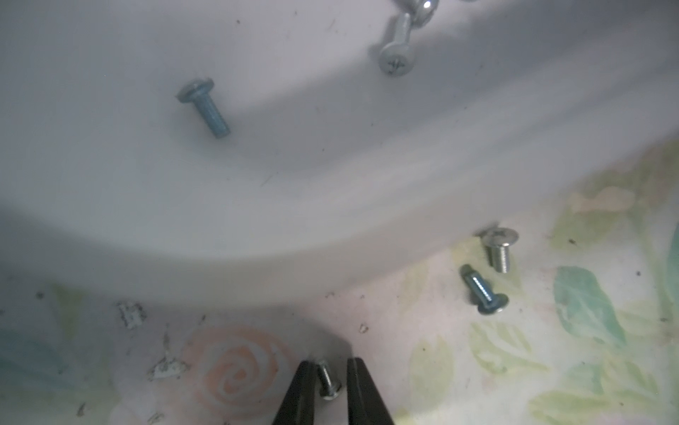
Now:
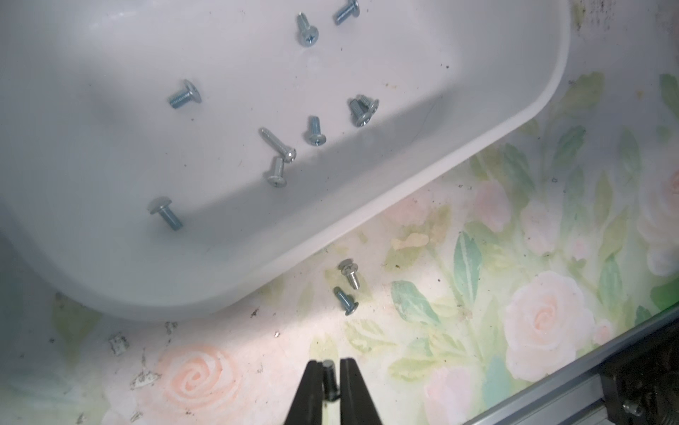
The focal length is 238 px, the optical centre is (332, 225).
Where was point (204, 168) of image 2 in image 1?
[269, 31]
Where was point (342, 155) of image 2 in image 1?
[511, 24]
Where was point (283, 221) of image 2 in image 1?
[393, 141]
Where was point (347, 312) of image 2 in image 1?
[485, 309]
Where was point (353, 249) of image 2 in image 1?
[501, 203]
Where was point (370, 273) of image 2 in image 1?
[524, 249]
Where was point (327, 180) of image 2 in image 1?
[477, 72]
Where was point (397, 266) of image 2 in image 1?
[571, 241]
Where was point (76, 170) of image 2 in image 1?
[62, 18]
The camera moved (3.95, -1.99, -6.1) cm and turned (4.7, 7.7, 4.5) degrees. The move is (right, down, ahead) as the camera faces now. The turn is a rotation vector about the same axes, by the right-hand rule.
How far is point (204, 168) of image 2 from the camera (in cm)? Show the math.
In image 1: (269, 31)
Lens distortion: small, but non-square pixels can throw off triangulation
Depth by eye ~ 14.1 cm
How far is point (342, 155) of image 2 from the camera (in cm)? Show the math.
In image 1: (511, 24)
Lens distortion: small, but non-square pixels can throw off triangulation
Depth by eye ~ 15.7 cm
